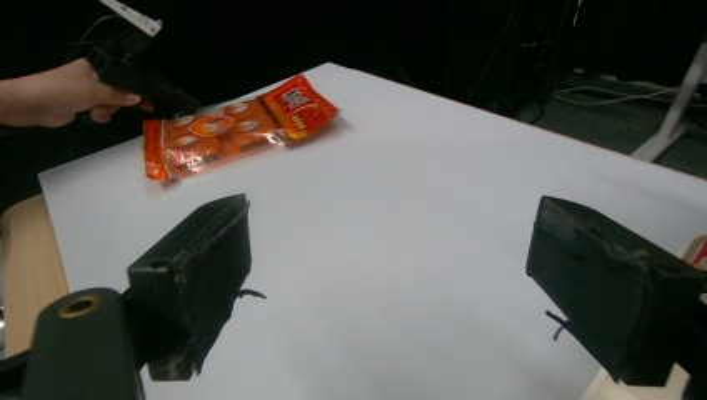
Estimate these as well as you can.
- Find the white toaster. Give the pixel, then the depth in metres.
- No white toaster in view, so I can't say.
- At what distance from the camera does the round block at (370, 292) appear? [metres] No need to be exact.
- I don't see a round block.
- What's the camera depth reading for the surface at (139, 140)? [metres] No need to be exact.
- 0.53 m
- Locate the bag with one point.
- (225, 132)
